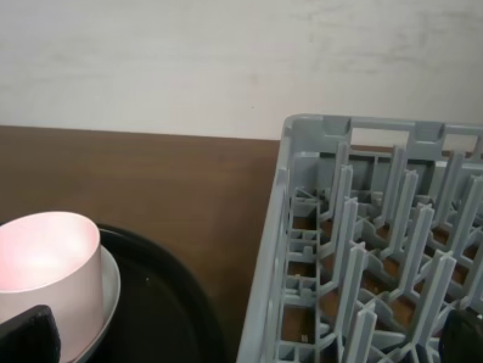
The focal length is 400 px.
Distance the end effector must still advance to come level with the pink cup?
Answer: The fingertips would come level with the pink cup after a forward move of 0.155 m.
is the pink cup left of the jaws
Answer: yes
